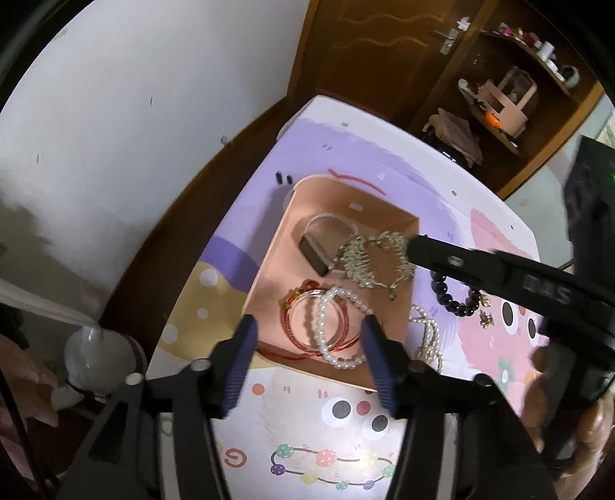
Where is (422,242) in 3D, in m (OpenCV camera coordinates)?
(0.070, -0.011, 0.131)

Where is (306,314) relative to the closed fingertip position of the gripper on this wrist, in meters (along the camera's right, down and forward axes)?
(0.000, 0.012, 0.078)

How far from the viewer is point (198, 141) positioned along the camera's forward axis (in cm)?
81.0

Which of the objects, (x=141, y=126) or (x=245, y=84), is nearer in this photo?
(x=141, y=126)

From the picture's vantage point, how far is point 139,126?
472mm

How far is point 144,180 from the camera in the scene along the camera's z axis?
24.47 inches

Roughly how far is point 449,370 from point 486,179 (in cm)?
107.1

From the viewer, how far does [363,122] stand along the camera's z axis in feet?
1.215

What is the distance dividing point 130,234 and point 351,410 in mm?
851

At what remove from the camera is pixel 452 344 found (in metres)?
0.231

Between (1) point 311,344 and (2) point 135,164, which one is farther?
(2) point 135,164

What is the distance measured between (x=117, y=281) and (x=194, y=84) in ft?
2.469

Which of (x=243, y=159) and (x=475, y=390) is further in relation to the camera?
(x=243, y=159)

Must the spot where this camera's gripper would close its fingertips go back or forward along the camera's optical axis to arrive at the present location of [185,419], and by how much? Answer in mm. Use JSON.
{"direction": "back", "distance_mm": 80}

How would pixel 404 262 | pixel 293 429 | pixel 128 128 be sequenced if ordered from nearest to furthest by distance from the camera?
pixel 293 429
pixel 404 262
pixel 128 128

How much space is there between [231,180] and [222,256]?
943 millimetres

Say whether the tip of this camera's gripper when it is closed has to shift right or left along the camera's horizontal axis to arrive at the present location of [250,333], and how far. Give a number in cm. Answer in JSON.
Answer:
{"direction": "left", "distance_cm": 2.6}

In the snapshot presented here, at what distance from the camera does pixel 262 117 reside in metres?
1.206

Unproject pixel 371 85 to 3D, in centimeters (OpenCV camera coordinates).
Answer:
(40.6, -108.7, 113.0)

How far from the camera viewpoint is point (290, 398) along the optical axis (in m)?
0.177

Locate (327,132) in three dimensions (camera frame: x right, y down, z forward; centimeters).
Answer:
(3.3, -20.2, 33.1)

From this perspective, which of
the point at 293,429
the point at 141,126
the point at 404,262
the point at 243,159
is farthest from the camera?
the point at 243,159

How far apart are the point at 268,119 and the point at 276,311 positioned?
1432mm

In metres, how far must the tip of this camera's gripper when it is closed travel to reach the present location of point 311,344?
0.078

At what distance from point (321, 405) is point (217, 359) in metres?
0.139

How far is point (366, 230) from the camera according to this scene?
0.262m

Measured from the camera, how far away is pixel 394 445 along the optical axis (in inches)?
6.76
